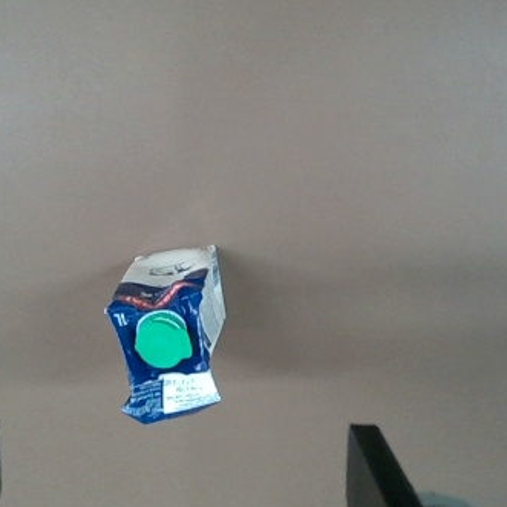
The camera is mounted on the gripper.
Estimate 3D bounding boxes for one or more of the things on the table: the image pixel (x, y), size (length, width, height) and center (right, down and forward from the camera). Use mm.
1. blue milk carton: [167, 311], [77, 67, 200], [-56, 45, 451] mm

